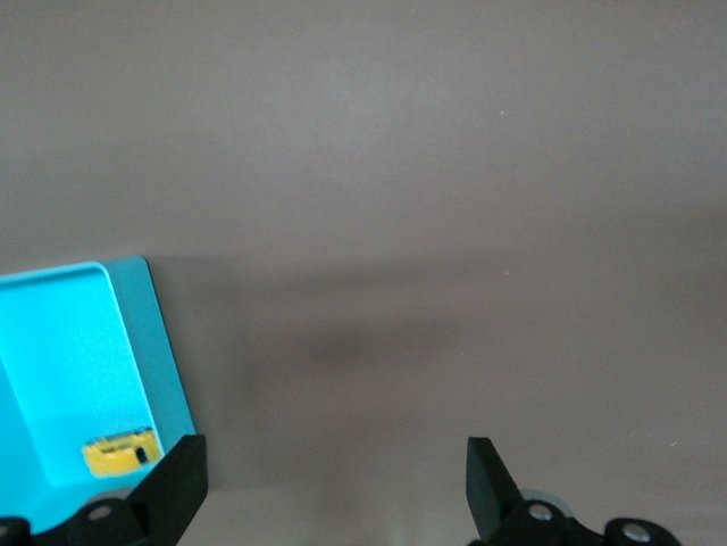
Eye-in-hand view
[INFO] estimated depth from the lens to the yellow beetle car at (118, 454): 22.6 inches
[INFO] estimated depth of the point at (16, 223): 21.1 inches
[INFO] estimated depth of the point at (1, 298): 21.8 inches
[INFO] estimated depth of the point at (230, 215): 21.2 inches
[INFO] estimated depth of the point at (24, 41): 19.3 inches
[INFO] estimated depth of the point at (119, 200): 21.0 inches
